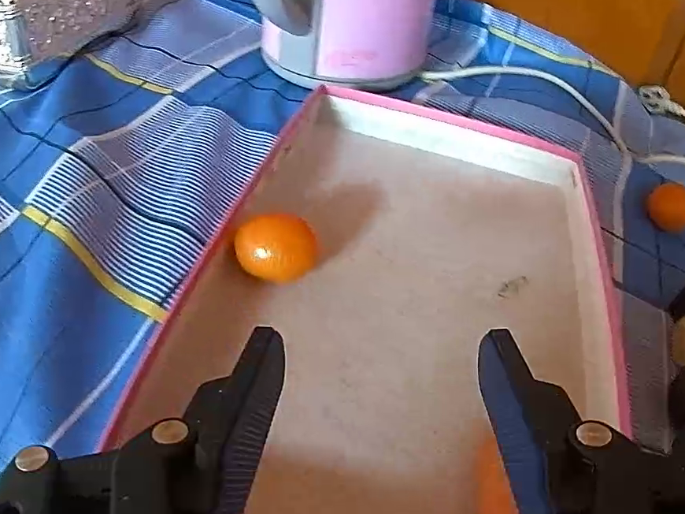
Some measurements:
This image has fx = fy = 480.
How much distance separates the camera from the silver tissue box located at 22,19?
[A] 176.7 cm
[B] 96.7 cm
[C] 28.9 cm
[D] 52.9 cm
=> C
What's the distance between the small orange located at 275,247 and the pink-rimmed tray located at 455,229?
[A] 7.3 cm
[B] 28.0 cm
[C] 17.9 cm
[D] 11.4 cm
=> D
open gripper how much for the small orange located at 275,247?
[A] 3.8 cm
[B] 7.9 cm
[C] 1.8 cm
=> A
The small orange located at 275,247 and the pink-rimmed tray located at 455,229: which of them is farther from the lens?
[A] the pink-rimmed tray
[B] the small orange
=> A
